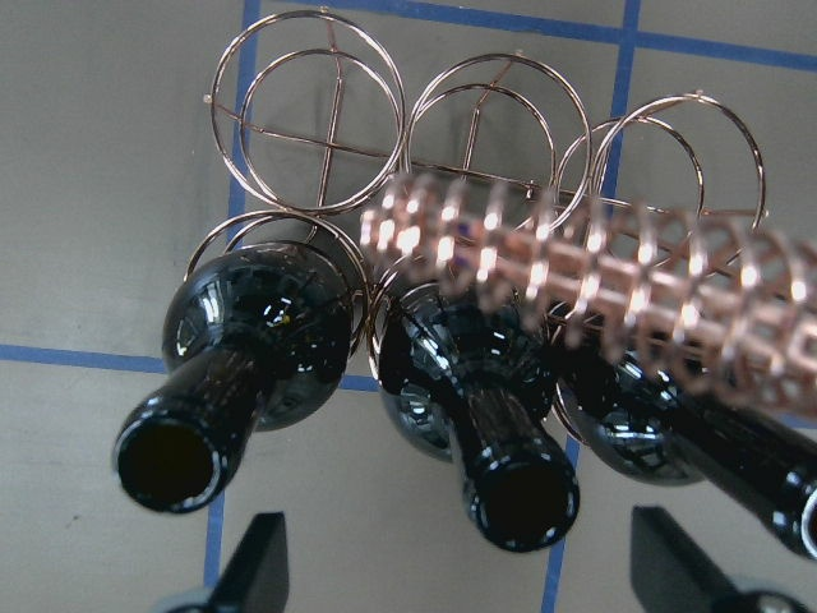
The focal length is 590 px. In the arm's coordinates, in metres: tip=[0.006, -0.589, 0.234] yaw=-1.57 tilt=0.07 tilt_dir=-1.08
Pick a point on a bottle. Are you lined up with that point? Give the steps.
Bottle: pixel (257, 337)
Going straight down, the gripper lands at: (433, 447)
Error right in the image: about -0.060 m
Error up in the image: about 0.047 m
Image right, in the arm's axes = (cos(yaw), sin(yaw)) = (cos(-1.57), sin(-1.57)) = (0.001, -1.000)
Image up, in the arm's axes = (-sin(yaw), cos(yaw)) = (1.000, 0.001)
Move = error right * image right + error up * image up = -0.060 * (0.001, -1.000) + 0.047 * (1.000, 0.001) = (0.047, 0.060) m
Goal = tip + move = (0.006, -0.589) + (0.047, 0.060) = (0.053, -0.529) m
Distance to move = sqrt(0.047^2 + 0.060^2) = 0.076 m
Lined up (within 0.02 m)? 0.076 >= 0.02, so no
